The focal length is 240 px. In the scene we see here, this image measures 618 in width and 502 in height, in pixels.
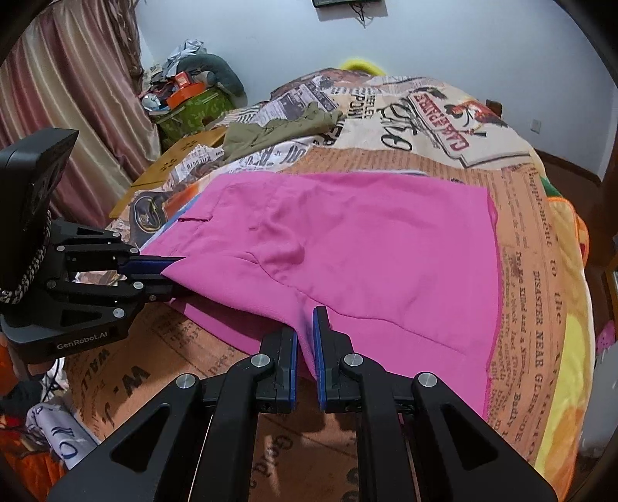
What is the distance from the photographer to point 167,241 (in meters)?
0.22

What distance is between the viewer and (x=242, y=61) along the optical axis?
126.3 cm

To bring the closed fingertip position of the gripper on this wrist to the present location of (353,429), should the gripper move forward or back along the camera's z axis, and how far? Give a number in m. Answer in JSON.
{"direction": "back", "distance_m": 0.030}

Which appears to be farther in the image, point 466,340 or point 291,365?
point 466,340

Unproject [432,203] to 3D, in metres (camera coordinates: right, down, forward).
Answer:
(0.138, -0.055, 0.221)

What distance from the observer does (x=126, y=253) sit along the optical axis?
0.465 feet

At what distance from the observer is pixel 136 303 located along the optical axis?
0.12 meters

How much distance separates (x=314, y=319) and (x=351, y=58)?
160.6cm

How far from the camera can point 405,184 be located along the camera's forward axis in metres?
0.25

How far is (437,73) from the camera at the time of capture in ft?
3.09

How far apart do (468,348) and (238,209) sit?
23.4cm

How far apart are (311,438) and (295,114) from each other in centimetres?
73.0

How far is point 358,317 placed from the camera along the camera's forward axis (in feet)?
0.49

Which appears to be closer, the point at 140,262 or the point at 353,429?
the point at 353,429

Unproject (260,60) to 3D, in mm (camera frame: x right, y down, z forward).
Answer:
(-288, -1363, 1233)

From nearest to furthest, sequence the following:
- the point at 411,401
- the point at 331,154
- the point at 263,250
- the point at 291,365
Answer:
the point at 411,401
the point at 291,365
the point at 263,250
the point at 331,154

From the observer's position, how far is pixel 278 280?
0.17 m

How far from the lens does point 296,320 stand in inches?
4.41

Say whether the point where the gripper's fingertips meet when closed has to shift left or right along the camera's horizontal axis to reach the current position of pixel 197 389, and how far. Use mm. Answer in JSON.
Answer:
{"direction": "left", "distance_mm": 34}

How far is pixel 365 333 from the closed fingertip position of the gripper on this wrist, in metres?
0.04

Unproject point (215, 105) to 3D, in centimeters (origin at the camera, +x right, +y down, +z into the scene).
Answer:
(-62.9, -109.5, 140.3)

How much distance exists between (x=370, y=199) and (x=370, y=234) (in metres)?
0.06

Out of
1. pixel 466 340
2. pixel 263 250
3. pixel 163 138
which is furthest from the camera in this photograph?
pixel 163 138

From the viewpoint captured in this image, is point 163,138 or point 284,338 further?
point 163,138

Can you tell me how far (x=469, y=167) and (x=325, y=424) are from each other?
0.39 m

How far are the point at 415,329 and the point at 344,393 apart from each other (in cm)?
9.1

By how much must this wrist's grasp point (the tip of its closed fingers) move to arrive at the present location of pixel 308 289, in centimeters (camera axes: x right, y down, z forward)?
(0.4, -1.3, 3.5)
